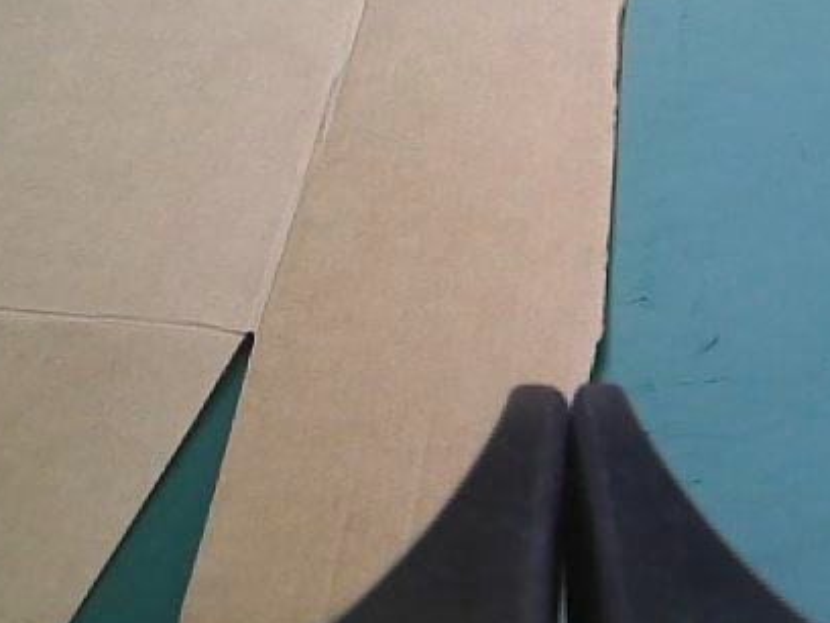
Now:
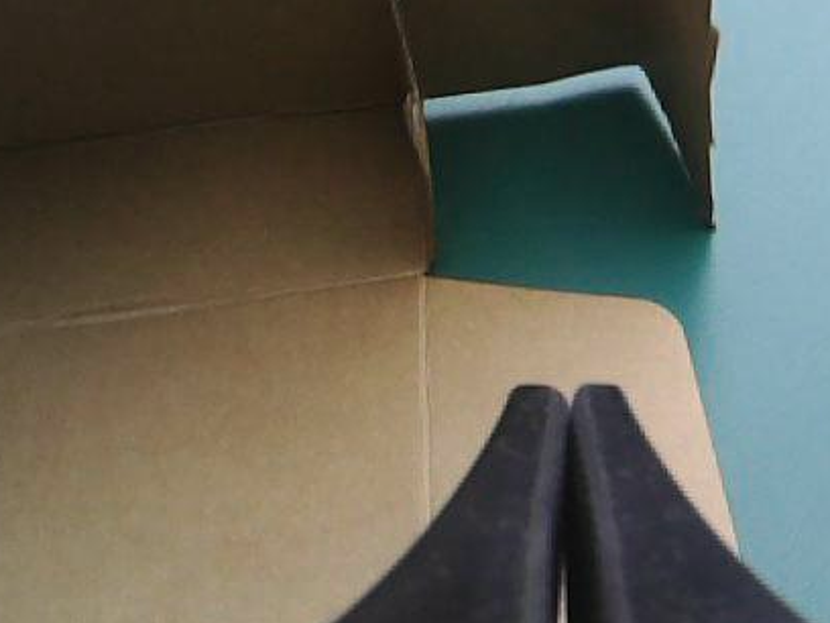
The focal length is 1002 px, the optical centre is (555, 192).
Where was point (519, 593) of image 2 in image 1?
on the gripper
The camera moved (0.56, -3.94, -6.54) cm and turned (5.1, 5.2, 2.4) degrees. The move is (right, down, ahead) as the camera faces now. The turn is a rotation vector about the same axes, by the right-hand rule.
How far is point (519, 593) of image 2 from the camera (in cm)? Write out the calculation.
In image 1: it moves with the camera, so can't triangulate
Estimated depth ≈ 7.6 cm
